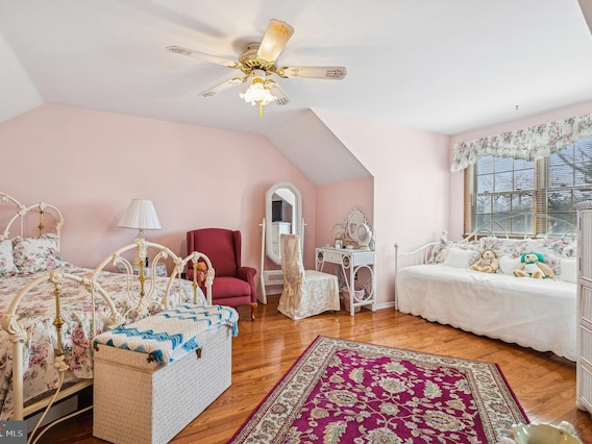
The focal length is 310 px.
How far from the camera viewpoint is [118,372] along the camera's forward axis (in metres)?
1.54

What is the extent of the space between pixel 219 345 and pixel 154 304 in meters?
0.56

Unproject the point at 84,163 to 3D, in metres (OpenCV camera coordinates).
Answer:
(-2.37, -0.66, 3.47)

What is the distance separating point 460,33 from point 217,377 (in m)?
2.74

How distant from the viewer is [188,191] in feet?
13.2

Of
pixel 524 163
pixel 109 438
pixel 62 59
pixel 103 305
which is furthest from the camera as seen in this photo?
pixel 524 163

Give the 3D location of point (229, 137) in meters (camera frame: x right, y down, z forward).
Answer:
(-0.92, -1.17, 4.31)

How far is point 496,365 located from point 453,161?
9.11ft

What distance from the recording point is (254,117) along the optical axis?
380 cm

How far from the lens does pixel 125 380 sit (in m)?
1.53

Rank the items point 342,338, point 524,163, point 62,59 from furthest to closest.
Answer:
point 524,163 → point 342,338 → point 62,59

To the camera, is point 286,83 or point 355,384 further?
point 286,83

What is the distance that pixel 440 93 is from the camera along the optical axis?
306 centimetres

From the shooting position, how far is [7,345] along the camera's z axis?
54.0 inches

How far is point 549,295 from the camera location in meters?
2.70

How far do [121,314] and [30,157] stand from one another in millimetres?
2481

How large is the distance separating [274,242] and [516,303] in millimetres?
2858

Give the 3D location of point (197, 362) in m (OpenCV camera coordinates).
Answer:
(-0.57, 0.82, 1.82)

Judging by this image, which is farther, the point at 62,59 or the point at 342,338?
the point at 342,338

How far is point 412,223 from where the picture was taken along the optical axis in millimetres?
4274

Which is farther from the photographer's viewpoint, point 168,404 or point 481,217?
point 481,217

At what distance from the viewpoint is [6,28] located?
2.01m

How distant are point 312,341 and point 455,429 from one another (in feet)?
4.70
